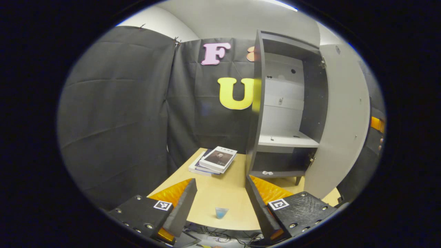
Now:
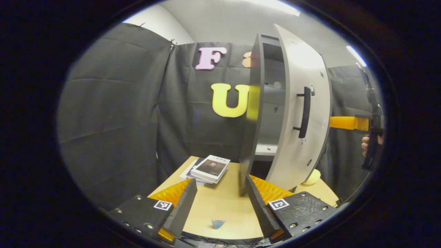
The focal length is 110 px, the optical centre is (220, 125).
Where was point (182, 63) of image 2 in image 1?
[188, 59]
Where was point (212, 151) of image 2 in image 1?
[220, 142]
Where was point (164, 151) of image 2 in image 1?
[175, 144]
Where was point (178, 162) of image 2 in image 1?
[187, 153]
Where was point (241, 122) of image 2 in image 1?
[247, 114]
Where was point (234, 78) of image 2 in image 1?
[240, 71]
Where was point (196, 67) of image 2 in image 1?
[202, 63]
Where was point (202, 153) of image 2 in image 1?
[211, 144]
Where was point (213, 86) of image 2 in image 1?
[219, 80]
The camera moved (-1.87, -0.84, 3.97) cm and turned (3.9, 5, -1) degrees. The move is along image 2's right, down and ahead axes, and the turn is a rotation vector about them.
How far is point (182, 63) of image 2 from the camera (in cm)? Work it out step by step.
Same point in image 1: (188, 59)
Lens distortion: too large to triangulate
Depth: about 94.2 cm
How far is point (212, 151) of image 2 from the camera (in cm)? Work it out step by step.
Same point in image 1: (220, 142)
Lens distortion: too large to triangulate
Depth: about 102.4 cm
